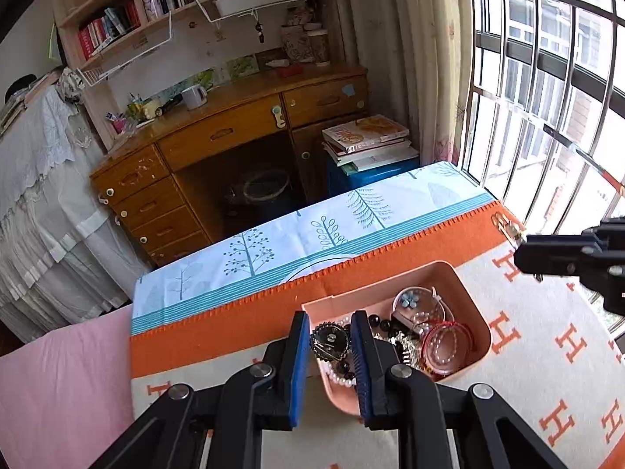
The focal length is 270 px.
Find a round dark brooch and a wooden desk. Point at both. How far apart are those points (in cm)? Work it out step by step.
Round dark brooch: pixel (329, 341), depth ≈ 12.4 cm
Wooden desk: pixel (240, 130), depth ≈ 88.9 cm
Offset across the image ≈ 58.4 cm
Depth offset = 88.9 - 12.4 = 76.5 cm
Straight-line distance = sqrt(offset across the image^2 + depth offset^2) = sqrt(58.4^2 + 76.5^2) = 96.2 cm
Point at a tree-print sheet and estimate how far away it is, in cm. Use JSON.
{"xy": [327, 227], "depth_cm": 42.7}
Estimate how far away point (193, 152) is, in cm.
88.3
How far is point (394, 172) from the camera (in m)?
0.82
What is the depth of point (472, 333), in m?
0.26
